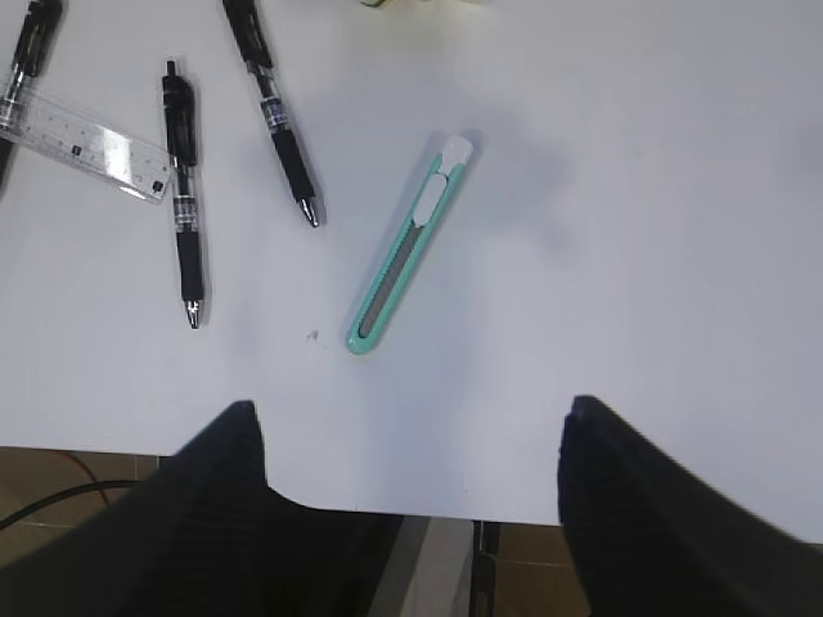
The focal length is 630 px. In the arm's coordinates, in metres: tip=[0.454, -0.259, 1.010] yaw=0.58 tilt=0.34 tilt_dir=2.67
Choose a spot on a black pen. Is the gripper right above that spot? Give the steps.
Black pen: pixel (9, 106)
Where the gripper would land: (470, 277)
Gap right in the picture ≈ -0.265 m
Gap up in the picture ≈ 0.094 m
Picture right, in the arm's axes = (cos(yaw), sin(yaw)) = (cos(0.58), sin(0.58)) = (0.836, 0.548)
Picture up, in the arm's axes = (-sin(yaw), cos(yaw)) = (-0.548, 0.836)
Move = gap right · picture right + gap up · picture up = -0.265 · (0.836, 0.548) + 0.094 · (-0.548, 0.836) = (-0.273, -0.067) m
New position = tip + move = (0.454, -0.259) + (-0.273, -0.067) = (0.181, -0.326) m
Length of the move = √((-0.273)² + (-0.067)²) = 0.281 m
Lined up (within 0.02 m)? 0.281 ≥ 0.02, so no
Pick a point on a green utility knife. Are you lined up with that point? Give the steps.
Green utility knife: pixel (446, 170)
Where the gripper would land: (470, 277)
Gap right in the picture ≈ -0.012 m
Gap up in the picture ≈ 0.056 m
Picture right, in the arm's axes = (cos(yaw), sin(yaw)) = (cos(0.58), sin(0.58)) = (0.836, 0.548)
Picture up, in the arm's axes = (-sin(yaw), cos(yaw)) = (-0.548, 0.836)
Move = gap right · picture right + gap up · picture up = -0.012 · (0.836, 0.548) + 0.056 · (-0.548, 0.836) = (-0.041, 0.040) m
New position = tip + move = (0.454, -0.259) + (-0.041, 0.040) = (0.413, -0.219) m
Length of the move = √((-0.041)² + 0.040²) = 0.057 m
Lined up (within 0.02 m)? 0.057 ≥ 0.02, so no
